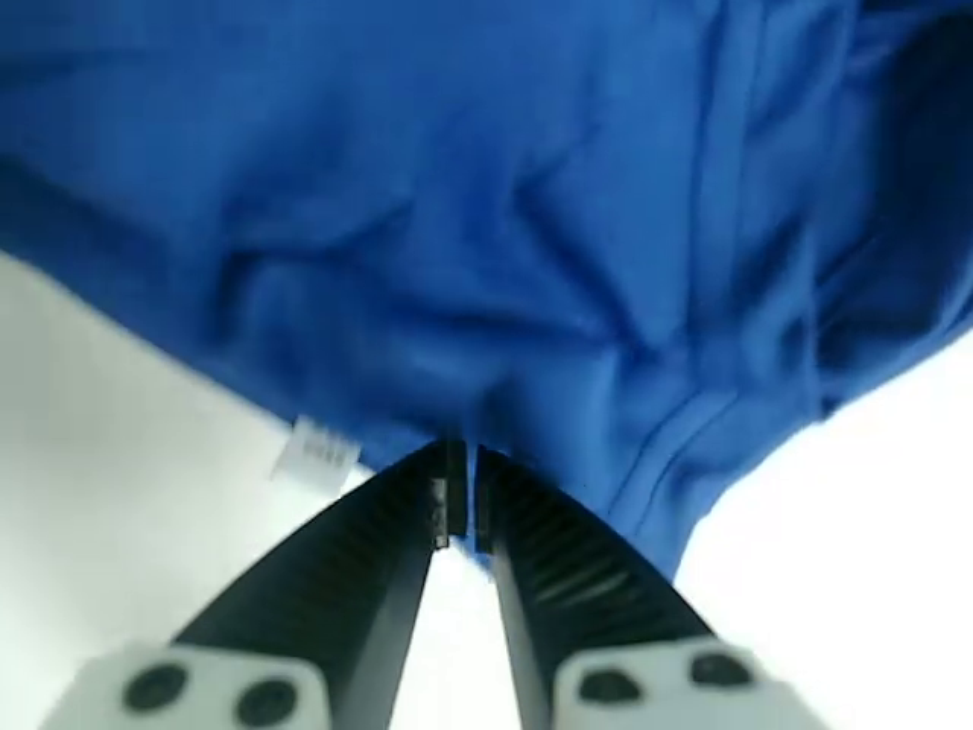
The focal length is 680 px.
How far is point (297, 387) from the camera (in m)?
0.146
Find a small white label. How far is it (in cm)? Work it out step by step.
Location: (315, 450)
Edges: (284, 446), (347, 476)
Apparent size = √((347 - 284)² + (476 - 446)²) = 70 px
Actual size ≈ 1.6 cm
Depth = focal length · actual size / apparent size = 680 · 1.6 / 70 = 15.5 cm
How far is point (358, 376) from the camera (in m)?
0.143
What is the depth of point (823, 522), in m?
0.160
